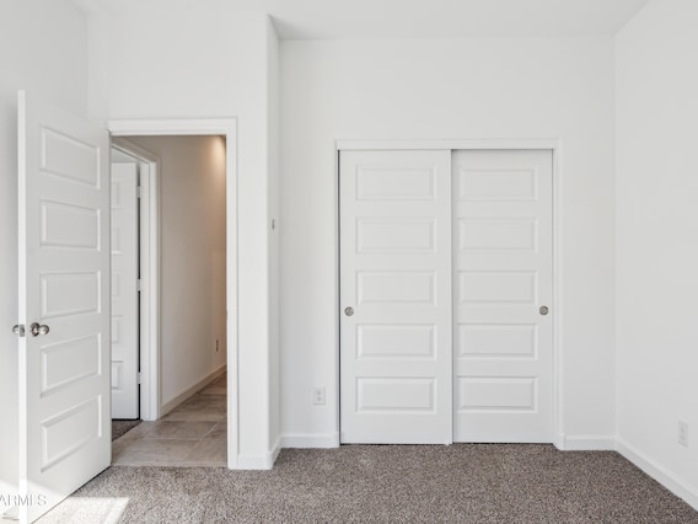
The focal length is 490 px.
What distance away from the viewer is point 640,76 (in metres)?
2.95

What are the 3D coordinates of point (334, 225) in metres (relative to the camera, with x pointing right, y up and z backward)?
(-0.09, 0.24, -3.29)

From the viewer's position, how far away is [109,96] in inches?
118

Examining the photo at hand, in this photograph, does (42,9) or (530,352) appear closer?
(42,9)

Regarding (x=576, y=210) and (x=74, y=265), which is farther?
(x=576, y=210)

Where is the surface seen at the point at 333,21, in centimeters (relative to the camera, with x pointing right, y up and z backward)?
(-9, 148, -304)

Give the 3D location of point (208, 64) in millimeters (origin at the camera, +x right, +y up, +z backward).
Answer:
(-843, 1183, -2968)

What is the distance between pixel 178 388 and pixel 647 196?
12.8 feet

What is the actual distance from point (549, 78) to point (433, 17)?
89 centimetres

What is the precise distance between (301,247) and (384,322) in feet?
2.47

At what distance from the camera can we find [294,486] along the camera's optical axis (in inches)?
106

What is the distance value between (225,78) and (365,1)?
3.05 ft

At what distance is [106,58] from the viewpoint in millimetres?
2995

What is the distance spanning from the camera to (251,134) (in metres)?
2.94

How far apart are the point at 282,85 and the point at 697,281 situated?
2676 millimetres

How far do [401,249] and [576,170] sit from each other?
1.26 metres

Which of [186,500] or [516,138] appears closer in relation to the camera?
[186,500]

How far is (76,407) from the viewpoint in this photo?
2628mm

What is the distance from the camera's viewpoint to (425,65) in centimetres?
327

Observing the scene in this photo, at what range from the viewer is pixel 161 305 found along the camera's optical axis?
4.05 metres

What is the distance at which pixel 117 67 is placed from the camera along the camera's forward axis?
2991 millimetres
